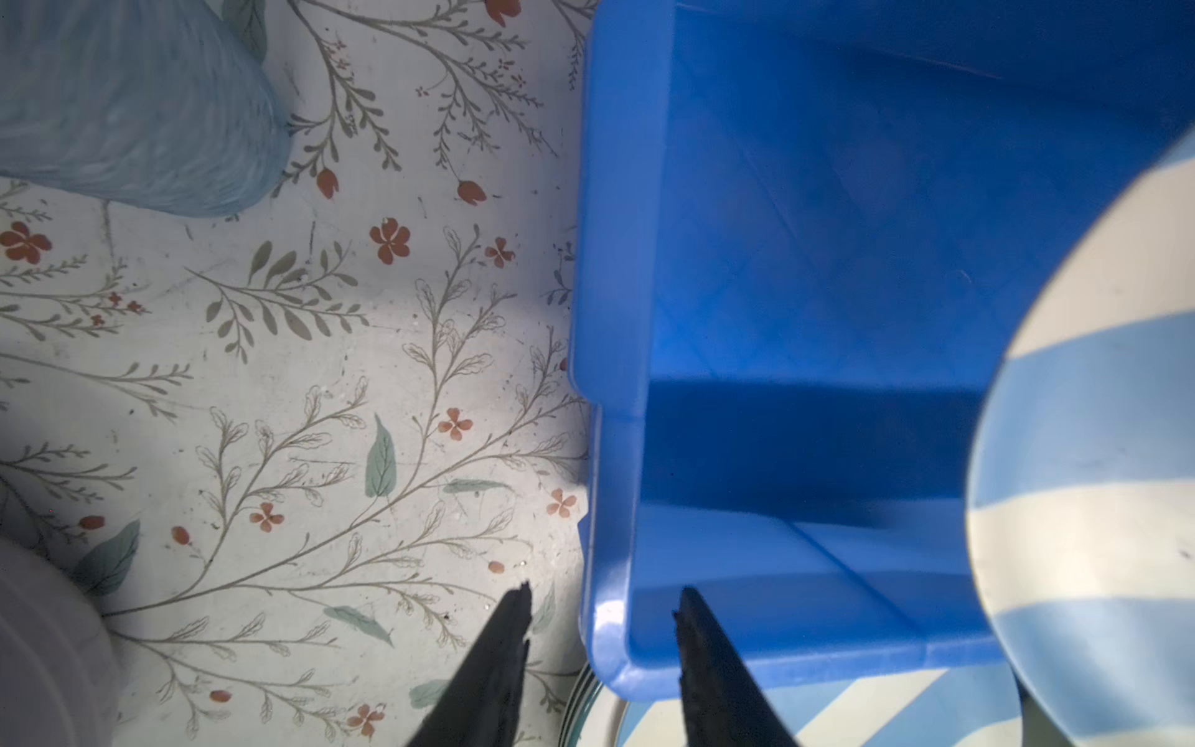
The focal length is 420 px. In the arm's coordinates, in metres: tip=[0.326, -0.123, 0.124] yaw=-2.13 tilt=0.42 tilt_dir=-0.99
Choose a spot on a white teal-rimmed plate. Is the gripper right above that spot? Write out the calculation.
White teal-rimmed plate: at (1080, 483)
Where the gripper would land: (582, 575)
Error right in the picture ≈ 0.111 m
Error up in the picture ≈ 0.027 m
Picture right, in the arm's axes = (cos(yaw), sin(yaw)) = (cos(-2.13), sin(-2.13)) = (-0.531, -0.848)
Picture up, in the arm's axes = (-sin(yaw), cos(yaw)) = (0.848, -0.531)
Move = error right · picture right + error up · picture up = 0.111 · (-0.531, -0.848) + 0.027 · (0.848, -0.531) = (-0.036, -0.108) m
Goal = tip + move = (0.326, -0.123) + (-0.036, -0.108) = (0.290, -0.231) m
Length of the move = √((-0.036)² + (-0.108)²) = 0.114 m
Lined up (within 0.02 m)? 0.114 ≥ 0.02, so no
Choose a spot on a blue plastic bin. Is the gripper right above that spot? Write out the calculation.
Blue plastic bin: at (852, 167)
Where the gripper would land: (582, 575)
Error right in the picture ≈ 0.149 m
Error up in the picture ≈ 0.136 m
Picture right, in the arm's axes = (cos(yaw), sin(yaw)) = (cos(-2.13), sin(-2.13)) = (-0.531, -0.848)
Picture up, in the arm's axes = (-sin(yaw), cos(yaw)) = (0.848, -0.531)
Move = error right · picture right + error up · picture up = 0.149 · (-0.531, -0.848) + 0.136 · (0.848, -0.531) = (0.036, -0.199) m
Goal = tip + move = (0.326, -0.123) + (0.036, -0.199) = (0.362, -0.322) m
Length of the move = √(0.036² + (-0.199)²) = 0.202 m
Lined up (within 0.02 m)? 0.202 ≥ 0.02, so no
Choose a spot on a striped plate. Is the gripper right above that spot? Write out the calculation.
Striped plate: at (935, 706)
Where the gripper would land: (582, 575)
Error right in the picture ≈ 0.188 m
Error up in the picture ≈ -0.116 m
Picture right, in the arm's axes = (cos(yaw), sin(yaw)) = (cos(-2.13), sin(-2.13)) = (-0.531, -0.848)
Picture up, in the arm's axes = (-sin(yaw), cos(yaw)) = (0.848, -0.531)
Move = error right · picture right + error up · picture up = 0.188 · (-0.531, -0.848) + (-0.116) · (0.848, -0.531) = (-0.198, -0.098) m
Goal = tip + move = (0.326, -0.123) + (-0.198, -0.098) = (0.128, -0.221) m
Length of the move = √((-0.198)² + (-0.098)²) = 0.221 m
Lined up (within 0.02 m)? 0.221 ≥ 0.02, so no
